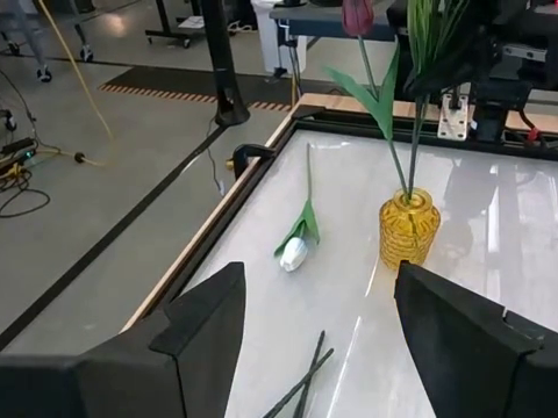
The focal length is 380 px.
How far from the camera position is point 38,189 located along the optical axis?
2.31 metres

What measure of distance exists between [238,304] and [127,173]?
8.070ft

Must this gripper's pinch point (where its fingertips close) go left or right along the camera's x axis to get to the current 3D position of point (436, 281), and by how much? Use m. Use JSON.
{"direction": "right", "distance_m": 0.025}

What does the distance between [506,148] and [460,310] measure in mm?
699

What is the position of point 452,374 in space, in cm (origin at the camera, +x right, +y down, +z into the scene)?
(3.6, 3.4, 7.5)

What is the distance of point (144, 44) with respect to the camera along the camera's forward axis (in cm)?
430.6

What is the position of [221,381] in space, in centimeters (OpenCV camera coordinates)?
(-1.3, 3.8, 8.3)

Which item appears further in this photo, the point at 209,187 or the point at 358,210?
the point at 209,187

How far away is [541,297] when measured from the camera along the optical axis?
440 mm

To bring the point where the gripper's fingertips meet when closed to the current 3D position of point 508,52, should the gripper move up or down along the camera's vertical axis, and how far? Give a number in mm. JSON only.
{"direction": "up", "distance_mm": 165}

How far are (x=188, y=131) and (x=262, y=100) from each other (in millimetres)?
655

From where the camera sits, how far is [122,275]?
1.71 metres

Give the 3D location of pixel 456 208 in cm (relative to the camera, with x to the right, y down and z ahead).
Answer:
(27.3, -0.1, 57.2)

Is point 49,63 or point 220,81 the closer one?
point 220,81

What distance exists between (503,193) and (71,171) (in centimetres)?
252.2

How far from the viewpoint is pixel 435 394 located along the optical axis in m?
0.08

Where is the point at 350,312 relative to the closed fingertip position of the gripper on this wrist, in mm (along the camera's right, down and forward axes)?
(73, 105, 340)

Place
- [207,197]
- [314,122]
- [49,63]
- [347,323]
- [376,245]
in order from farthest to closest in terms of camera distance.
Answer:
[49,63] > [207,197] > [314,122] > [376,245] > [347,323]

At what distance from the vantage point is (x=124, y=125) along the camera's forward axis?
285.0 centimetres

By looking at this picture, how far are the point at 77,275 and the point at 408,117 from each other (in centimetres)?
161.8

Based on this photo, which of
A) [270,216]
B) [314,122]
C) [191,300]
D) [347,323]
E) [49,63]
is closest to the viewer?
[191,300]

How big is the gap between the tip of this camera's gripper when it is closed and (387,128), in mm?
336

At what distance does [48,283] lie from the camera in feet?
5.62

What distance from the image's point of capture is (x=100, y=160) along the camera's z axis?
249.9 centimetres

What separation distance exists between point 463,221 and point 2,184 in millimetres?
2732

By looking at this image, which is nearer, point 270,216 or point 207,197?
point 270,216

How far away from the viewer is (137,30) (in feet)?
15.51
